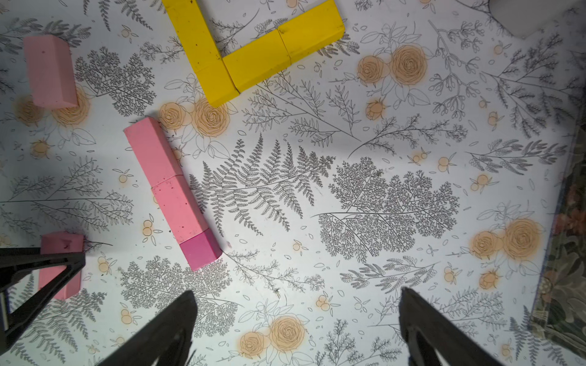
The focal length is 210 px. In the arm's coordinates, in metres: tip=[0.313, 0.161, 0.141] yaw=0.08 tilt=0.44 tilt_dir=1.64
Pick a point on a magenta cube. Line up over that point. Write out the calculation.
Magenta cube: pixel (202, 253)
Spot straight below the gripper: (296, 230)
Gap right in the image ≈ -0.097 m
Gap up in the image ≈ -0.019 m
Image right, in the arm's axes = (cos(yaw), sin(yaw)) = (cos(0.08), sin(0.08)) = (0.997, 0.080)
Image up, in the arm's axes = (-sin(yaw), cos(yaw)) = (-0.080, 0.997)
Move = gap right × image right + gap up × image up = -0.097 × (0.997, 0.080) + (-0.019) × (-0.080, 0.997) = (-0.095, -0.027) m
Target = tip + move = (0.313, 0.161) + (-0.095, -0.027) = (0.218, 0.134) m
Length of the move = √((-0.095)² + (-0.027)²) = 0.099 m
Lined up to begin with (within 0.02 m)? 0.099 ≥ 0.02, so no
